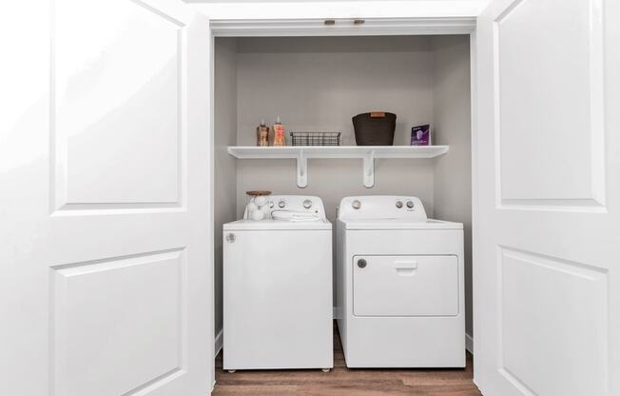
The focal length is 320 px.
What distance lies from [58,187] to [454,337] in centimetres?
186

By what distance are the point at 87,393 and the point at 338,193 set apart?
5.87 ft

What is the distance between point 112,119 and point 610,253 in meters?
1.54

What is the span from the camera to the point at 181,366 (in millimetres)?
1321

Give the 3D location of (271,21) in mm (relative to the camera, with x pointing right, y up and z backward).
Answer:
(-181, 827, -1510)

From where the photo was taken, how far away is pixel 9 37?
914 mm

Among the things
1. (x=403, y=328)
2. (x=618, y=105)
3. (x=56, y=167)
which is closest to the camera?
(x=618, y=105)

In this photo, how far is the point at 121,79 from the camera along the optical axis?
1.13 m

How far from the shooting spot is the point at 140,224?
1.18m

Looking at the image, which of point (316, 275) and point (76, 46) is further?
point (316, 275)

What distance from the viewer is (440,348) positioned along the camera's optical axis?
66.9 inches

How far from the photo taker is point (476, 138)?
154 centimetres

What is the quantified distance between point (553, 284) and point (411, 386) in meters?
0.92

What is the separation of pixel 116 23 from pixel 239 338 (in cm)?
150

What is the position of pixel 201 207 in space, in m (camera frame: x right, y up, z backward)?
(-0.47, -0.04, -1.39)

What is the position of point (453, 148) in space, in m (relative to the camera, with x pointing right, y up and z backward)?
(0.93, 0.32, -2.09)

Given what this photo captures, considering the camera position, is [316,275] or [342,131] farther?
[342,131]

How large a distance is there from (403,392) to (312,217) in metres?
1.01

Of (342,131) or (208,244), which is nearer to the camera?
(208,244)

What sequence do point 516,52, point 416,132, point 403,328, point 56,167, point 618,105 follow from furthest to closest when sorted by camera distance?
point 416,132
point 403,328
point 516,52
point 56,167
point 618,105

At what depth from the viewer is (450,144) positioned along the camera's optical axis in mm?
2137

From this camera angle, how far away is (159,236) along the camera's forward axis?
4.04 ft

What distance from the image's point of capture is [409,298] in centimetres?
171
